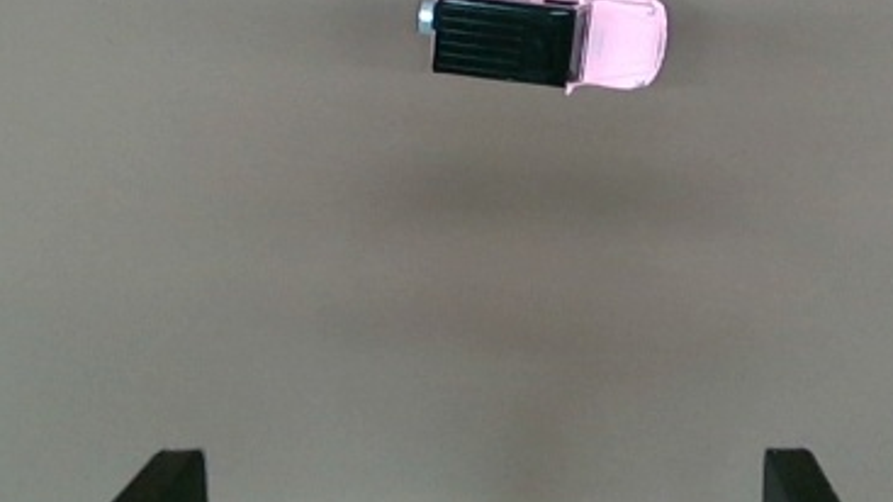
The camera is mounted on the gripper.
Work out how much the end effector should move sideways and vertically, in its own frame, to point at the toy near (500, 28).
left by 1.5cm, up by 7.7cm
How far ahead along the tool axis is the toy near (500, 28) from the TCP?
33.0cm
